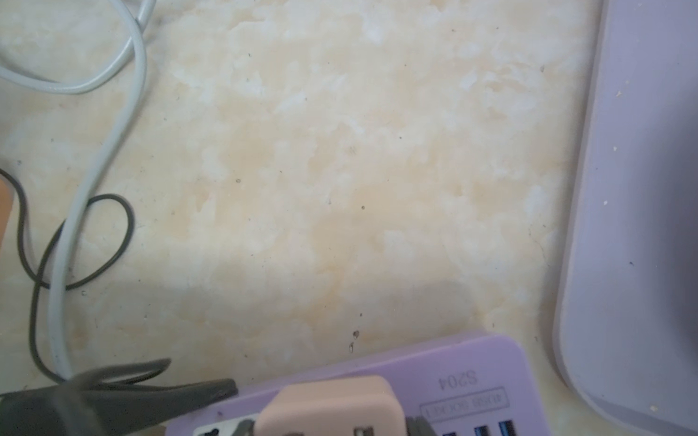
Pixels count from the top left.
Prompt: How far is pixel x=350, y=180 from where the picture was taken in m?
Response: 0.191 meters

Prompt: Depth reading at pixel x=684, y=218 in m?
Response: 0.176 meters

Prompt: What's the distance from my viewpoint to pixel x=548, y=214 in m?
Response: 0.181 meters

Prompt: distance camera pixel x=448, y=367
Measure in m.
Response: 0.123 meters

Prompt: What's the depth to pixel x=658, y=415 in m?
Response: 0.153 meters

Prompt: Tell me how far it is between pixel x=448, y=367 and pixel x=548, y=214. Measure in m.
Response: 0.107 meters

